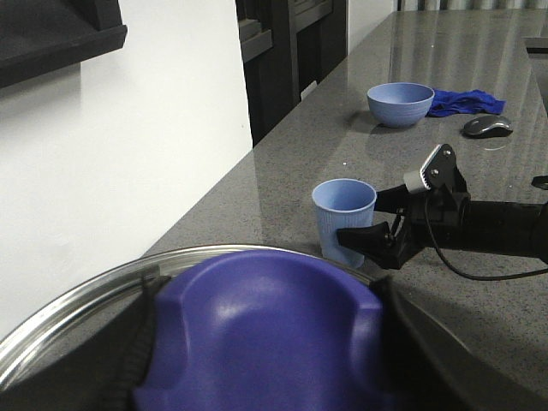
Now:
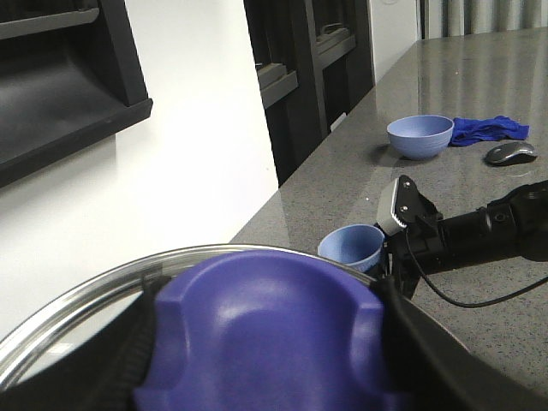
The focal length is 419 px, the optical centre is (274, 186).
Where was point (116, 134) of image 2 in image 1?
[82, 63]
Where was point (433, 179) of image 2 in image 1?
[411, 147]
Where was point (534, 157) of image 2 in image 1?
[510, 132]
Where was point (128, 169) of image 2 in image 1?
[94, 108]
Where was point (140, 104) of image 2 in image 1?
[113, 29]
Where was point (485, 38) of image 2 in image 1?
[459, 14]
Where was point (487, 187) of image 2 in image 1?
[464, 158]
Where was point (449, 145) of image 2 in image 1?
[427, 114]
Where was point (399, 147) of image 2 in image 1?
[378, 113]
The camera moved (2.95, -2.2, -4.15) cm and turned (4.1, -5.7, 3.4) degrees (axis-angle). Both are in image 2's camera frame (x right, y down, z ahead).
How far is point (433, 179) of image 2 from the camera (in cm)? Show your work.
Same point in image 1: (411, 147)
Lens distortion: small
With the camera's turn undone = (411, 147) rotated by (-4.1, 5.7, -3.4) degrees = (456, 167)
Disparity in x = 456 - 433 = 23 px
Pixels from centre = 456 - 274 = 182 px
Depth = (focal length * move right - pixels from centre * move ahead) / disparity = (419 * 2.95 - 182 * (-4.15)) / 23 = (1236.05 - (-755.3)) / 23 = 1991.35 / 23 = 86.6 cm
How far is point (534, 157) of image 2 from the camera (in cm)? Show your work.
Same point in image 1: (510, 132)
Lens distortion: small
With the camera's turn undone = (510, 132) rotated by (-4.1, 5.7, -3.4) degrees = (563, 144)
Disparity in x = 563 - 534 = 29 px
Pixels from centre = 563 - 274 = 289 px
Depth = (focal length * move right - pixels from centre * move ahead) / disparity = (419 * 2.95 - 289 * (-4.15)) / 29 = (1236.05 - (-1199.35)) / 29 = 2435.4 / 29 = 84.0 cm
